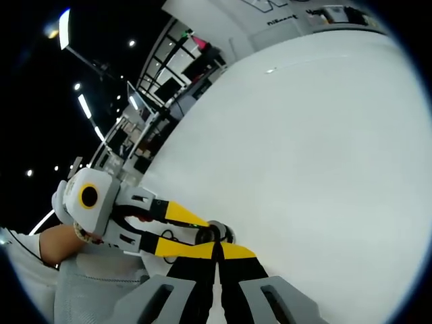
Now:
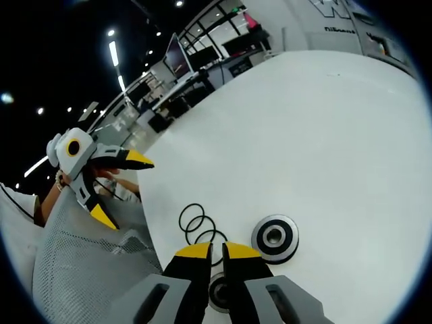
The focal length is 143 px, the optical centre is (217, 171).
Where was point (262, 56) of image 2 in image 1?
[218, 73]
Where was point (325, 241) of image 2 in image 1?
[263, 235]
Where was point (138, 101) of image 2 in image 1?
[118, 148]
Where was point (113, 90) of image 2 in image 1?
[93, 142]
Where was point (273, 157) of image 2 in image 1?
[216, 174]
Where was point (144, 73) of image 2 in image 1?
[117, 119]
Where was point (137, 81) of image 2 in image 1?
[113, 128]
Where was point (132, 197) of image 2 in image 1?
hidden
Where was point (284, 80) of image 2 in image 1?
[229, 95]
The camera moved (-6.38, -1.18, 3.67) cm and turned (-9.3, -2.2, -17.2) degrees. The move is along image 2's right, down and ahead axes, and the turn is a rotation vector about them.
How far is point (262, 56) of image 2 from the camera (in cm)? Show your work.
In image 1: (218, 73)
Lens distortion: too large to triangulate
Depth: about 157.9 cm
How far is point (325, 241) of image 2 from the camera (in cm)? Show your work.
In image 1: (263, 235)
Lens distortion: too large to triangulate
Depth: about 8.8 cm
